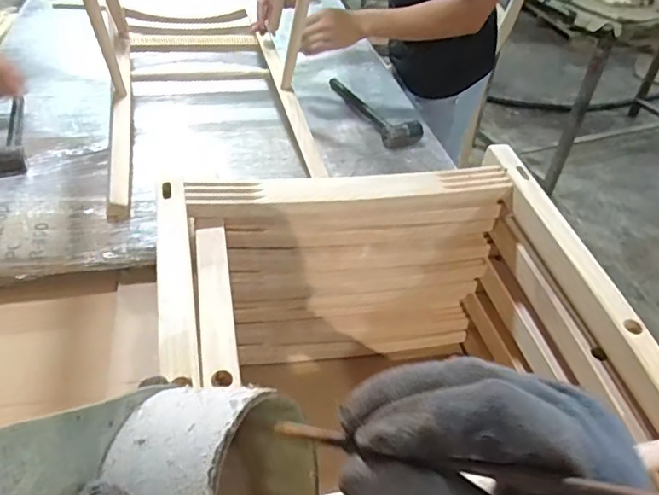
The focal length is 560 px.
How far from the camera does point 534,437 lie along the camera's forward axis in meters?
0.152

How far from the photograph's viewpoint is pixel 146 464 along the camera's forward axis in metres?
0.189

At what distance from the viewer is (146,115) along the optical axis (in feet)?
4.128

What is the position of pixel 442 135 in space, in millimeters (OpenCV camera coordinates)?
(327, -323, 1602)

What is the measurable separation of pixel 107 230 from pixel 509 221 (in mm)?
649

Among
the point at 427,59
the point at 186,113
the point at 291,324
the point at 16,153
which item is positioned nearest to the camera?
the point at 291,324

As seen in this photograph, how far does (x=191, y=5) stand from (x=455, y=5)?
1.124 m

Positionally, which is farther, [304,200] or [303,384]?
[303,384]

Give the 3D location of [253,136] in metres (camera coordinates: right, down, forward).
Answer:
(-0.166, -0.244, 1.223)

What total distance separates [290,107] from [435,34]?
0.390 meters

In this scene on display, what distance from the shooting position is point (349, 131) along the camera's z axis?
4.154ft

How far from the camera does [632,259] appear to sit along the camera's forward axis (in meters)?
2.372

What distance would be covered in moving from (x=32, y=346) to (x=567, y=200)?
2.330 metres

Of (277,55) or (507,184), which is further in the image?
(277,55)

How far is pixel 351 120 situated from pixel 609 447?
1.200 meters

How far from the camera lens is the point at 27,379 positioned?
0.800 meters

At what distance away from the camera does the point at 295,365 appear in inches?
32.50

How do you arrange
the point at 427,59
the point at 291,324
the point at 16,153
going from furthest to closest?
the point at 427,59 → the point at 16,153 → the point at 291,324

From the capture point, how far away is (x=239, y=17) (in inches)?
63.68

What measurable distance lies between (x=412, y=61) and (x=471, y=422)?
1476mm

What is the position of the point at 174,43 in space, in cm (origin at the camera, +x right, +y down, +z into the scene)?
(-40.2, -52.9, 144.8)

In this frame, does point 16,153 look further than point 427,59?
No

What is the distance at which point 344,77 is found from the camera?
4.922ft
